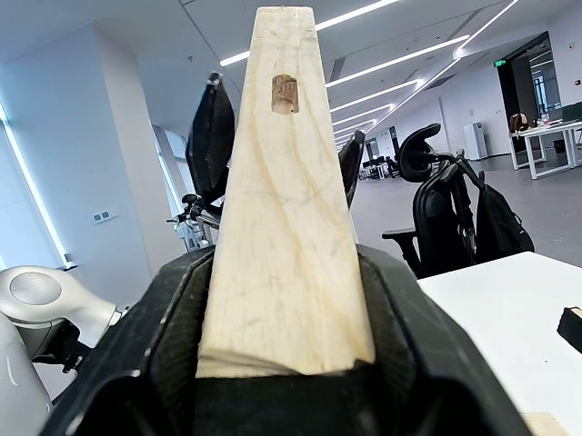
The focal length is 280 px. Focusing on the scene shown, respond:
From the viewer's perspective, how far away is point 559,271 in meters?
0.539

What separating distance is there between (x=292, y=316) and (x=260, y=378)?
0.050ft

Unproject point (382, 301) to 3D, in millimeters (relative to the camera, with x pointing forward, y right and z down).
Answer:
(63, 22, 15)

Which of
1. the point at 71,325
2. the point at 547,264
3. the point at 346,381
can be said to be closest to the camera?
the point at 346,381

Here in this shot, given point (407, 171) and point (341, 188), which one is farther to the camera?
point (407, 171)

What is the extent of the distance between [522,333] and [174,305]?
0.537 metres

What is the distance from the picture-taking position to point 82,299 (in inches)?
12.34

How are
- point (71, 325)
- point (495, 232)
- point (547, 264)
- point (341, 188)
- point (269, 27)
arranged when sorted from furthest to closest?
point (495, 232) → point (547, 264) → point (71, 325) → point (269, 27) → point (341, 188)

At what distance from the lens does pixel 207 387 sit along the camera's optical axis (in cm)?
6.1

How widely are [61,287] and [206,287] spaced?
320mm

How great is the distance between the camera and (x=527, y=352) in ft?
1.250

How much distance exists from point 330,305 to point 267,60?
108 millimetres

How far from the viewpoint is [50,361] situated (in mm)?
289

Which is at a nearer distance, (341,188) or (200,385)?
(200,385)

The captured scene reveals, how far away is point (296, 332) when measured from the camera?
0.066m

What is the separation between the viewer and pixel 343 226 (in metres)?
0.082

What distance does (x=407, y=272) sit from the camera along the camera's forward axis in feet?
0.230

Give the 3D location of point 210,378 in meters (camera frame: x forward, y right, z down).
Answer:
(0.062, -0.017, 0.032)

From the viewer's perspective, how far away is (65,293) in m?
0.301

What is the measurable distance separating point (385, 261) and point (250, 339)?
0.131ft

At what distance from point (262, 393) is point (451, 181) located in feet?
3.184

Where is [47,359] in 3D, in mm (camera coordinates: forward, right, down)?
(286, -251, 130)
